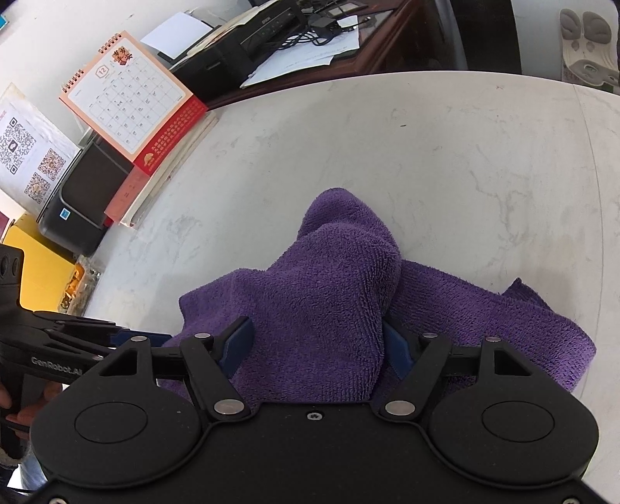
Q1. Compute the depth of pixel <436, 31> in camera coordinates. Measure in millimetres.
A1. Close to 1029 mm.

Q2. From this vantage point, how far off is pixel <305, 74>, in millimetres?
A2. Maybe 472 mm.

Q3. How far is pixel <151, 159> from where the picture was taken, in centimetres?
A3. I'd say 42.3 cm.

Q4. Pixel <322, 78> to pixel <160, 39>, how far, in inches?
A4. I get 26.1 in.

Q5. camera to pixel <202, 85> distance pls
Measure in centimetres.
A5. I'd say 63.3 cm.

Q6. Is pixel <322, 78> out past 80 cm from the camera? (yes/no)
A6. No.

